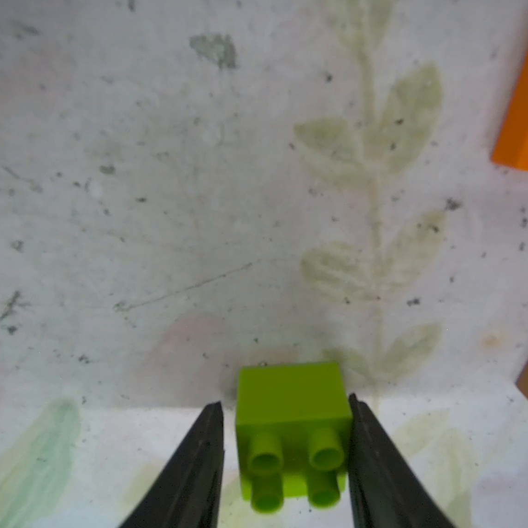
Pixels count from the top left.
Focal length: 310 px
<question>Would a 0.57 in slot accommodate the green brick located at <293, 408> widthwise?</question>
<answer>No</answer>
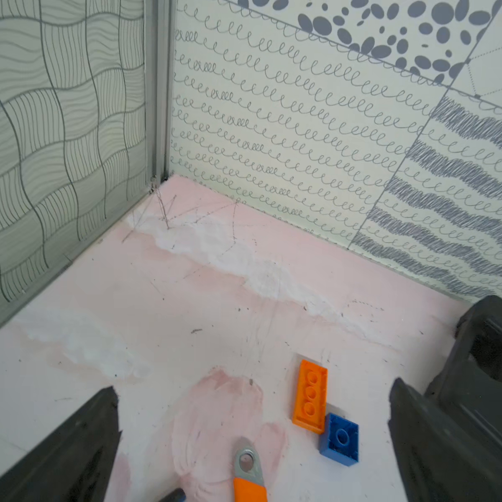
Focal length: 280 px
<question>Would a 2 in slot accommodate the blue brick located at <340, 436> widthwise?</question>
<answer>Yes</answer>
